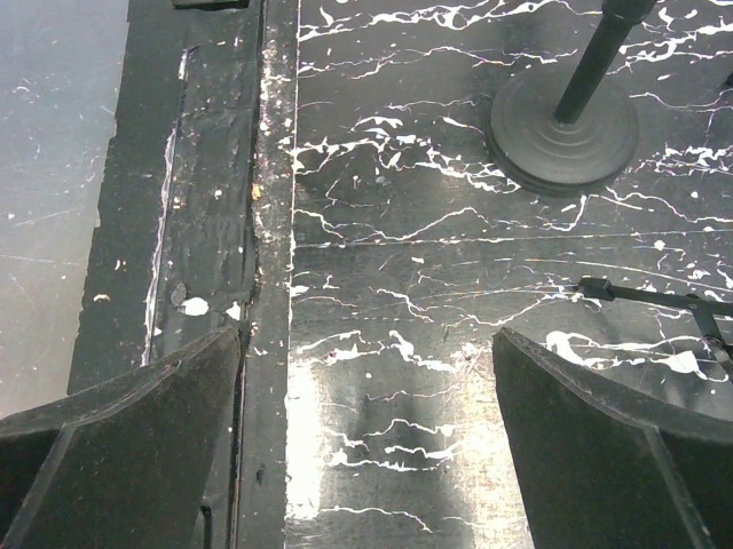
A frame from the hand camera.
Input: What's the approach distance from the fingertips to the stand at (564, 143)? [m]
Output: 0.198 meters along the approach axis.
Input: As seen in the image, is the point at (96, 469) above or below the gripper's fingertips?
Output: In the image, the point at (96, 469) is below the gripper's fingertips.
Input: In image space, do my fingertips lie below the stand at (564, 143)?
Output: Yes.
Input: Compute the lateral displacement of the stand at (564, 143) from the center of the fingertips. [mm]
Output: From here, 141 millimeters right.
